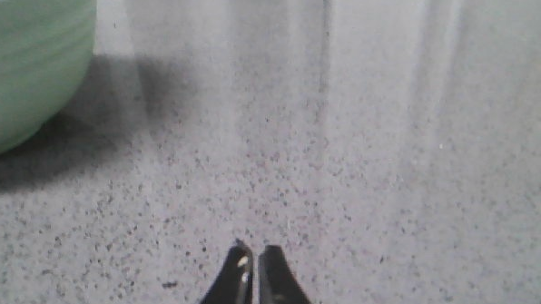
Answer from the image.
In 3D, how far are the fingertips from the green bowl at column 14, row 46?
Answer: Estimated at 169 mm.
